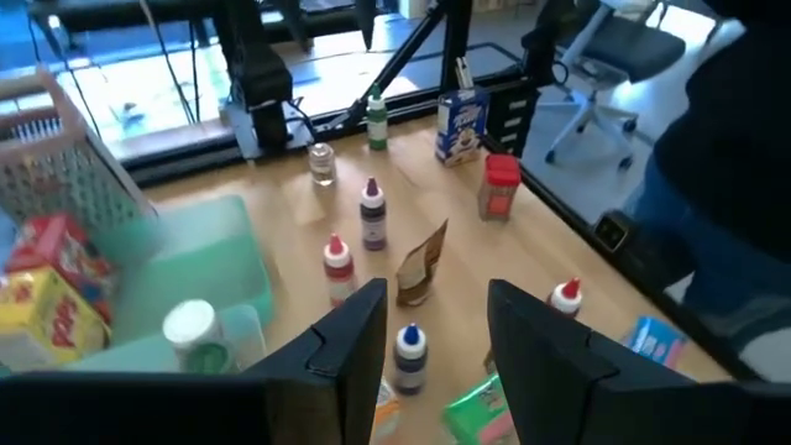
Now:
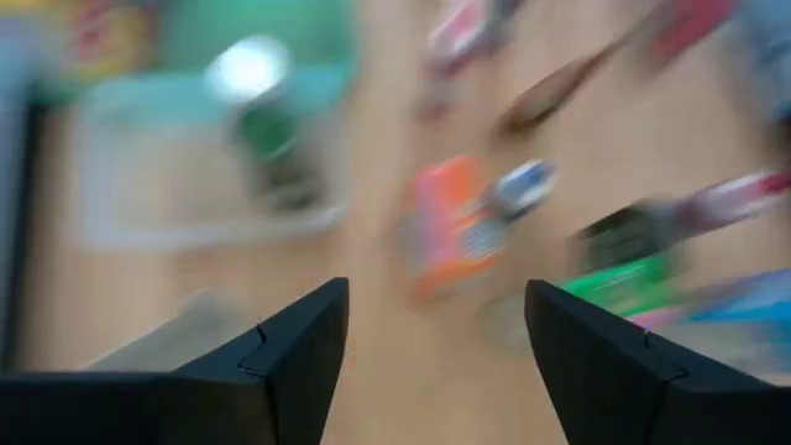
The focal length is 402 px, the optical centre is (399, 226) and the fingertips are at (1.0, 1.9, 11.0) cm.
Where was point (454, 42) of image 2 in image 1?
[338, 259]
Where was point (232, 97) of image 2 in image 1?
[179, 342]
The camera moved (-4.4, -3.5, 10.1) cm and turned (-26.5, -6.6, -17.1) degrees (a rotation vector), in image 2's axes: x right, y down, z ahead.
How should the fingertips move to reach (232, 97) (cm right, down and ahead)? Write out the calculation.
Match in image 1: (179, 342)
Lens distortion: small
With the camera's turn undone = (179, 342) rotated by (26.5, 6.6, 17.1) degrees = (238, 93)
Shift in x = 238 − 232 = 6 px, too small to triangulate
Depth by eye ≈ 26.3 cm
Right of the camera ≈ -11.0 cm
Down from the camera ≈ -8.6 cm
From the fingertips = (right, down, depth) − fingertips = (-11.0, -8.6, 26.3) − (1.0, 1.9, 11.0) = (-12.0, -10.5, 15.3) cm
Would closing now pinch that exact spot? no
